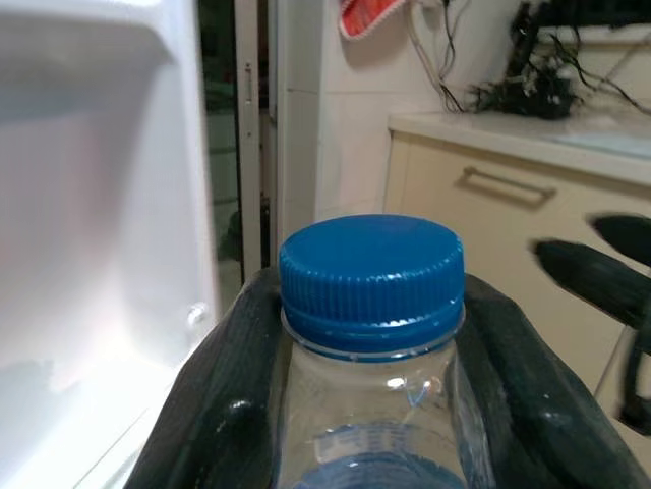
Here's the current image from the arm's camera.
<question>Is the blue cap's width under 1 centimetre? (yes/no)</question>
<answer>no</answer>
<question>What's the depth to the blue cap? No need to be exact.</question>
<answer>approximately 6 centimetres</answer>
